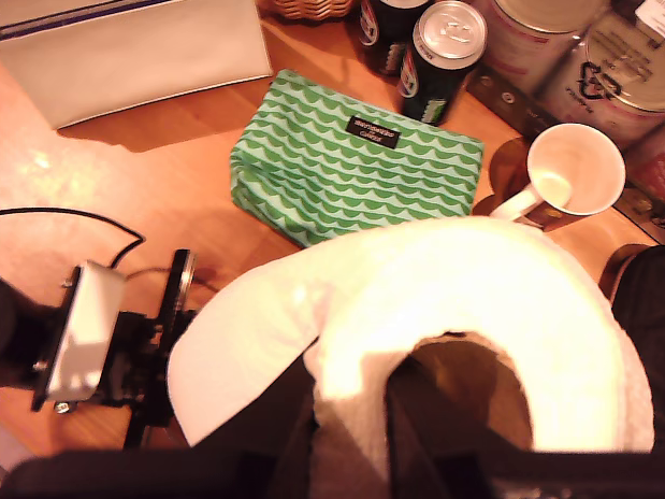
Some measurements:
### Estimate depth: the surface at (163, 113). (in cm)
49.5

### Estimate how far from the lens the surface at (297, 367) is. (in cm)
11.0

### Give me the range from the camera to the surface at (227, 204). (in cm)
47.4

### Between the surface at (557, 136) and the surface at (297, 367), how far is it in cm?
39.5

### What is the true 3D distance from the surface at (227, 204) to the surface at (518, 177) in cm?
29.2

